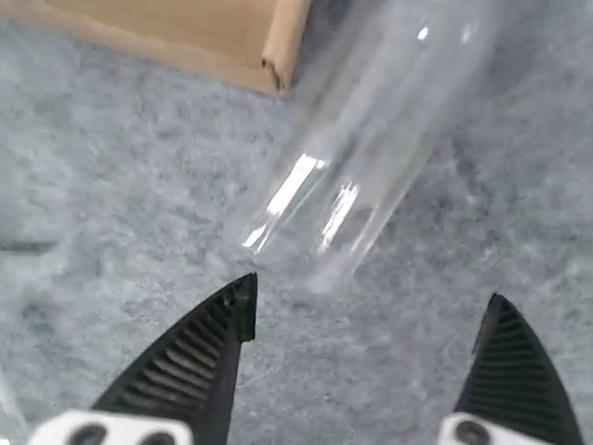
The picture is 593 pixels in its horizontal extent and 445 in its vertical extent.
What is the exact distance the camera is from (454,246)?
0.155 m

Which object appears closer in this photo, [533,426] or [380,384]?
[533,426]

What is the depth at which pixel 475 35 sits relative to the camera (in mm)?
141

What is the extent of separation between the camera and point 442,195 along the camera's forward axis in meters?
0.151

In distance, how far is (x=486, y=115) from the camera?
0.146 metres

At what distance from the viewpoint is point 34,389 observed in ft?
0.550

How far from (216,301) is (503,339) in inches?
2.95

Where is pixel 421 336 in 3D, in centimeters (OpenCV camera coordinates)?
(4.5, 4.4, 16.3)

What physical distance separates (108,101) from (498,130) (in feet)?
0.448

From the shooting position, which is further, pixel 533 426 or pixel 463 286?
pixel 463 286

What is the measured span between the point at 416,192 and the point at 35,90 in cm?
13.9

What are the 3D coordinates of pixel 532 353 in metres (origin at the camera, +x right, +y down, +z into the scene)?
(0.052, 0.029, 0.095)

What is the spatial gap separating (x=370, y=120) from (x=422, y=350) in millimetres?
91

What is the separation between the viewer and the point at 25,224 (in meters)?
0.154

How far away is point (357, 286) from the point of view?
0.159 meters

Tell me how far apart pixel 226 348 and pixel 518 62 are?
131mm

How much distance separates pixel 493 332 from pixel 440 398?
7.6cm

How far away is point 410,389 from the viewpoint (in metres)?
0.167

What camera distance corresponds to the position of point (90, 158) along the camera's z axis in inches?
5.89

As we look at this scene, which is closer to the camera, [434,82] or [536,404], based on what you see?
[536,404]

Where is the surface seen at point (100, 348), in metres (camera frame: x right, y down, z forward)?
(-0.080, 0.049, 0.164)
